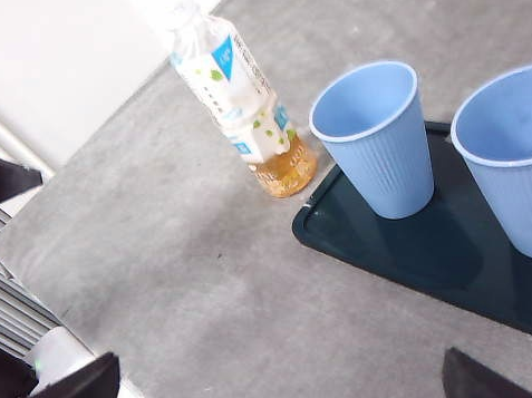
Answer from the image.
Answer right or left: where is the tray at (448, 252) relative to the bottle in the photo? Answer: Right.
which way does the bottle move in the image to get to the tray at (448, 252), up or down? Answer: Down.
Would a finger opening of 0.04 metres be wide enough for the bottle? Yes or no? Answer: No.
